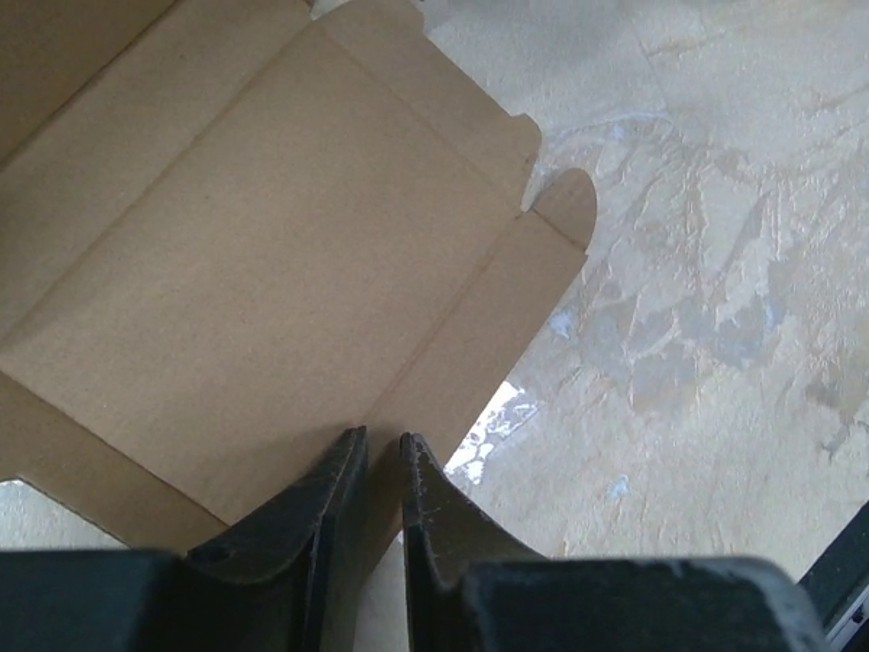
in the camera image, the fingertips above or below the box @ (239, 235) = Below
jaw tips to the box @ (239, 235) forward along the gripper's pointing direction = 4.0 centimeters
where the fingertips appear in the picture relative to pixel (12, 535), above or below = Above
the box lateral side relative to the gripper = Left
